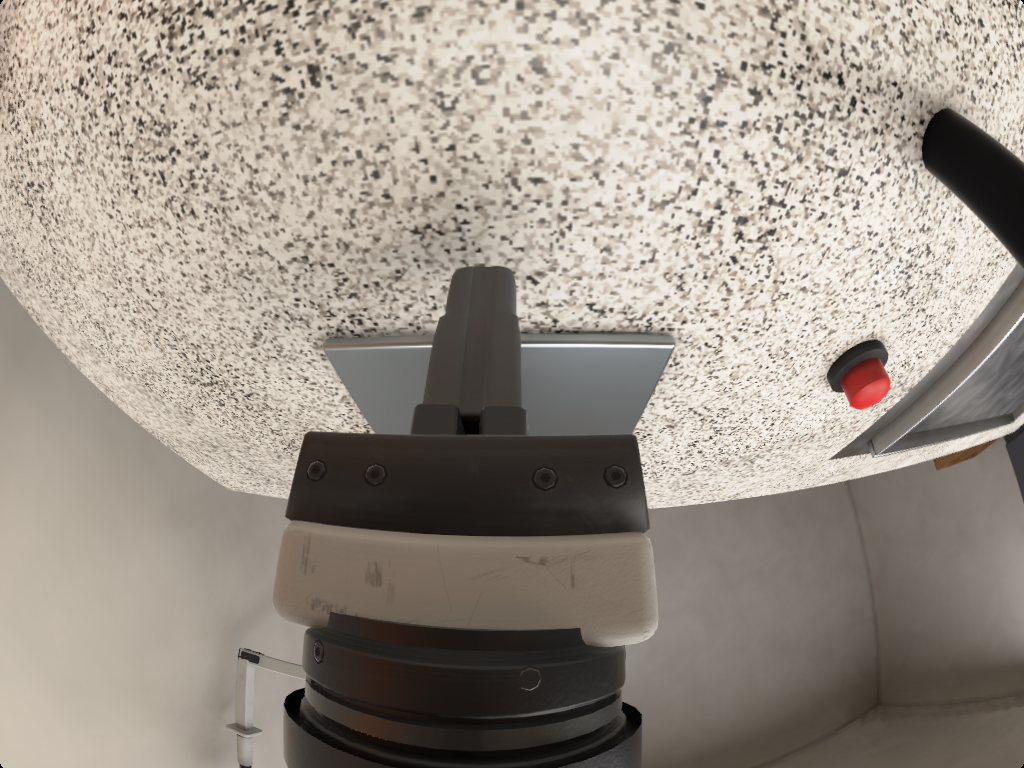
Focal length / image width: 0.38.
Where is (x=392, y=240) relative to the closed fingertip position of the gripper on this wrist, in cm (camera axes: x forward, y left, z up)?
(1.2, 3.7, 2.3)

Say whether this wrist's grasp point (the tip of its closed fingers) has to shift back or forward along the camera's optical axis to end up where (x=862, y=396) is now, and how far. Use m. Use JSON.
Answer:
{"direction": "forward", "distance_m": 0.050}

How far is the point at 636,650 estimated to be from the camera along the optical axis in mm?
2474

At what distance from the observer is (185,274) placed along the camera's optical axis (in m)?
0.14

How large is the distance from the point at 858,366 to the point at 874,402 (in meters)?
0.03

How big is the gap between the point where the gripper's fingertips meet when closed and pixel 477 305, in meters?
0.02

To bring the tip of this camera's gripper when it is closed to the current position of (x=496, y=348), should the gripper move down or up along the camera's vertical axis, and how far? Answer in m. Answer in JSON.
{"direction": "down", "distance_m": 0.024}

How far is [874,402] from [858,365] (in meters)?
0.03

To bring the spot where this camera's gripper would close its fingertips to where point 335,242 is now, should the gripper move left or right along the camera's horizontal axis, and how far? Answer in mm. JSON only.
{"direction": "left", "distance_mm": 62}

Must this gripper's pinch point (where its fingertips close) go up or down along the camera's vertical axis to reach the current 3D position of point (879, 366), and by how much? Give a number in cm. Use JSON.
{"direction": "down", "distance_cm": 2.2}

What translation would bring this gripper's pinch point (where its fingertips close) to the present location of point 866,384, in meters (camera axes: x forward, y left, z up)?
(0.046, -0.236, -0.033)

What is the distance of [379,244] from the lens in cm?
13.9

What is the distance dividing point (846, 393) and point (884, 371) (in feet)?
0.11

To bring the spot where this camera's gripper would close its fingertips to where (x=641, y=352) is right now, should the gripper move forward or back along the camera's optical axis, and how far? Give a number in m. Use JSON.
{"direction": "forward", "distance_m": 0.055}

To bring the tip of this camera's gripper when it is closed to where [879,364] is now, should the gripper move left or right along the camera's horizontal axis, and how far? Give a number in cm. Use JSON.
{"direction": "right", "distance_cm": 25.1}

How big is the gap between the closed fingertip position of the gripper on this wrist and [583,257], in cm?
4.6

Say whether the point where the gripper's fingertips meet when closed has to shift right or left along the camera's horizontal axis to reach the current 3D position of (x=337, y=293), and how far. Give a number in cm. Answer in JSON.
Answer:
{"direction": "left", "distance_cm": 7.0}

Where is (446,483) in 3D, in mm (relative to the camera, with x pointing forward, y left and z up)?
(67, 12, -18)

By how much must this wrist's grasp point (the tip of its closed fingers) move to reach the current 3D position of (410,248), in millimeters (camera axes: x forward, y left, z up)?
(16, 31, 20)

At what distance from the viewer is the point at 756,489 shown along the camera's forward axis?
16.01 inches
